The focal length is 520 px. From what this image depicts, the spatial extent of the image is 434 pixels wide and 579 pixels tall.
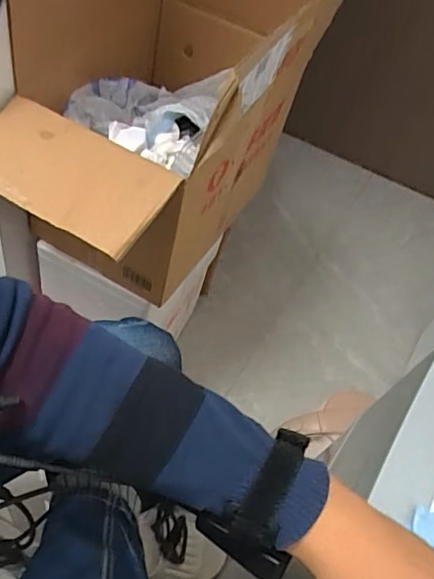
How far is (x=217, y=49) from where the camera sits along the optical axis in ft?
3.147

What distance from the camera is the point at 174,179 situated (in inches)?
23.54

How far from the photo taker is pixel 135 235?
57.0 centimetres

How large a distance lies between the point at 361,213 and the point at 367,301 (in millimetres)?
261

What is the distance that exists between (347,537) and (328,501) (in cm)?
2.3

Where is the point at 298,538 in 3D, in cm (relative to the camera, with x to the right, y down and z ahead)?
(4.8, 15.4, 32.1)

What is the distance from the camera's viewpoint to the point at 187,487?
336 mm

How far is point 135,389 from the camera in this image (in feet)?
1.147

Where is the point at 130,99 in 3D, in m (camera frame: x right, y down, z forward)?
(-0.134, -0.276, 0.797)

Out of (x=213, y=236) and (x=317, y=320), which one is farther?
(x=317, y=320)

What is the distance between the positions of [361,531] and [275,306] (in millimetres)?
1128

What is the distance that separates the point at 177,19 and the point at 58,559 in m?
0.832

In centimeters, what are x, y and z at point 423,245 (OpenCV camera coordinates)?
(57.0, -11.3, 166.5)

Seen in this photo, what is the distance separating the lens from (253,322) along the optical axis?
1428 mm

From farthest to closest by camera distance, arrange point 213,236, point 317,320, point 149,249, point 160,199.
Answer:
point 317,320 > point 213,236 > point 149,249 > point 160,199

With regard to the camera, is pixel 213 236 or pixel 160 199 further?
pixel 213 236

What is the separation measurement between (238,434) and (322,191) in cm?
147.6

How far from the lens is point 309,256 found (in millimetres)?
1490

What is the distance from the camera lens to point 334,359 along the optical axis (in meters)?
1.359

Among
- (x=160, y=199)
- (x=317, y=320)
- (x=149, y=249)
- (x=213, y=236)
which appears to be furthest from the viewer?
(x=317, y=320)

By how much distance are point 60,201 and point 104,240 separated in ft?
0.267

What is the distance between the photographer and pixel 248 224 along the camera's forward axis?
154.5 cm
